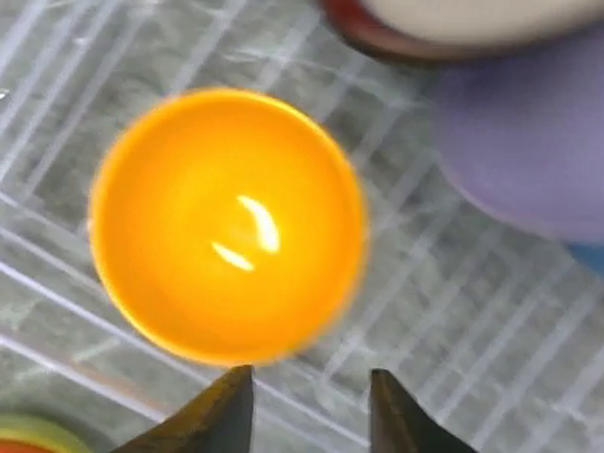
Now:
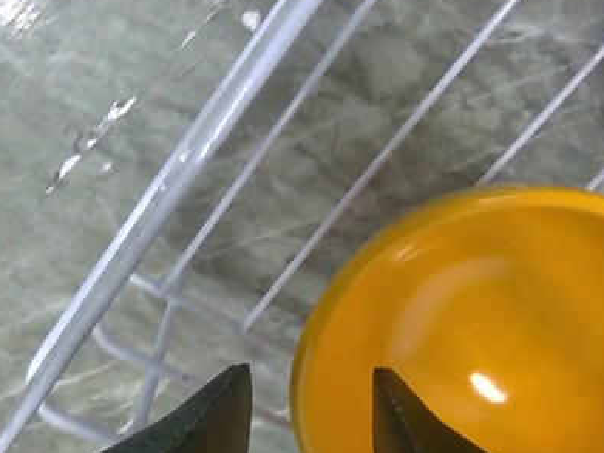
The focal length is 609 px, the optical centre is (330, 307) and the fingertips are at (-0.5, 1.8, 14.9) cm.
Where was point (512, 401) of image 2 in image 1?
[252, 263]
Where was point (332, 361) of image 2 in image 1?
[123, 234]
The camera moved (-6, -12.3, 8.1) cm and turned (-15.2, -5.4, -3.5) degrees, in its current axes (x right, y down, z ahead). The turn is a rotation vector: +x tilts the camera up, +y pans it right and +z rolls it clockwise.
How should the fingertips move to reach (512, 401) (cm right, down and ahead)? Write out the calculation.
In image 1: (252, 263)
Lens distortion: small
Without the rotation = (252, 263) rotated by (15.2, 5.4, 3.5) degrees = (315, 91)
Disparity in y = 91 − 401 = -310 px
Pixels from centre = 91 − 307 = -216 px
Depth = (focal length × move down − pixels from centre × move ahead) / disparity = (609 × (-12.3) − (-216) × 8.1) / (-310) = (-7490.7 − (-1749.6)) / (-310) = -5741.1 / (-310) = 18.5 cm
Right of the camera = (x − centre x) × depth / focal length = (512 − 330) × 18.5 / 609 = 5.5 cm
Down from the camera = (y − centre y) × depth / focal length = (401 − 307) × 18.5 / 609 = 2.9 cm
From the fingertips = (right, down, depth) − fingertips = (5.5, 2.9, 18.5) − (-0.5, 1.8, 14.9) = (6.0, 1.1, 3.6) cm
Between the fingers? no
